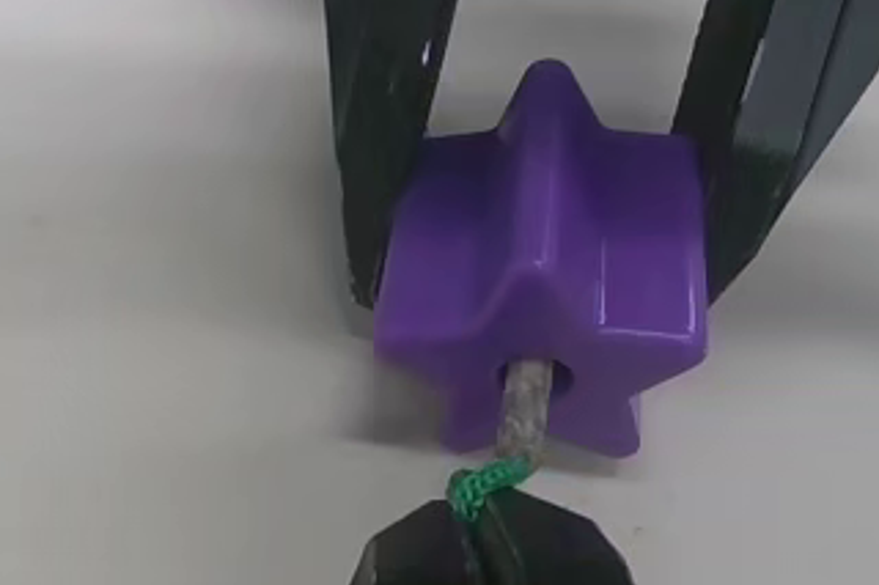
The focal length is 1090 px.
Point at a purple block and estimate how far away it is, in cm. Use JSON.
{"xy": [548, 234], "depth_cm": 9.9}
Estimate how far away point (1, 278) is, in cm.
13.1
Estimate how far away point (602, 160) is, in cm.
11.1
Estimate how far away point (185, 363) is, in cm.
12.5
